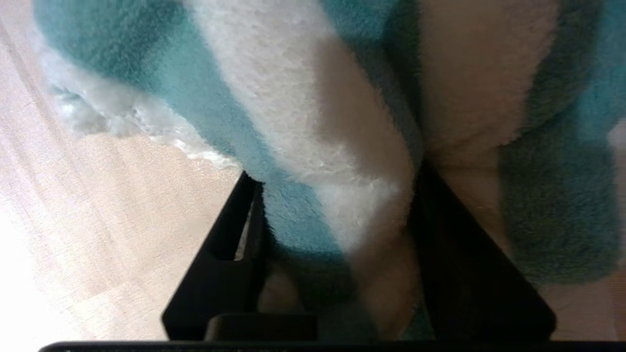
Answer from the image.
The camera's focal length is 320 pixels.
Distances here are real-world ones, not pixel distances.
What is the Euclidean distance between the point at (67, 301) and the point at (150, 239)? Close to 0.050 metres.
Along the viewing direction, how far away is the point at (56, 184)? That's 0.128 metres.
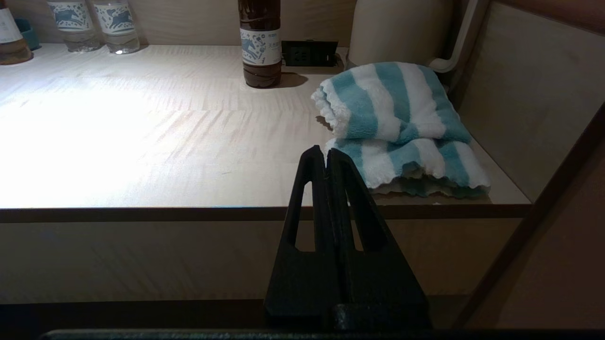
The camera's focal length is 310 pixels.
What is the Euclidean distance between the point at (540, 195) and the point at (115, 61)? Close to 0.723 metres.
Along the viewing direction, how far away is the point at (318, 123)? That's 0.424 metres.
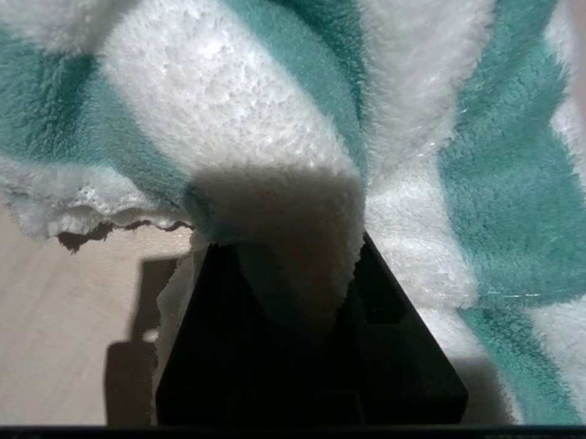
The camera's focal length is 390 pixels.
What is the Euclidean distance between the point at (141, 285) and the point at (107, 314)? Close to 0.019 metres.
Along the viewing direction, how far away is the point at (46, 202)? That's 0.102 metres.
